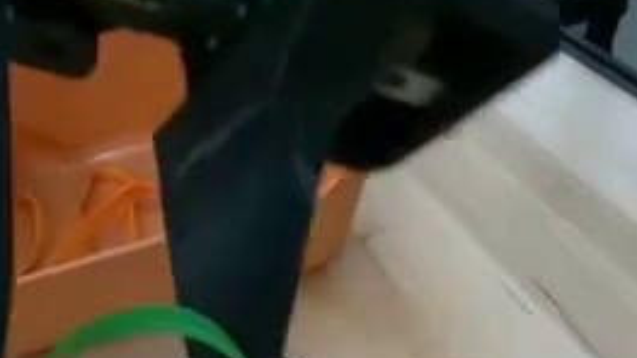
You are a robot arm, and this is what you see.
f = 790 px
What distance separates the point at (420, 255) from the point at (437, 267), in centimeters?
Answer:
0.9
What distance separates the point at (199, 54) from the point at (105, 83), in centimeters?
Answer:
22.4
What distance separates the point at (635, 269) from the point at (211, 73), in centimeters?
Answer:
25.0
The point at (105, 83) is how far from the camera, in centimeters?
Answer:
36.8
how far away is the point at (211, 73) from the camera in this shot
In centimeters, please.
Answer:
15.2
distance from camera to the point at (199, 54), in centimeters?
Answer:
15.9
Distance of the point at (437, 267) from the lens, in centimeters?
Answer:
34.0
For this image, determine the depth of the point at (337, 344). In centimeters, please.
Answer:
30.2
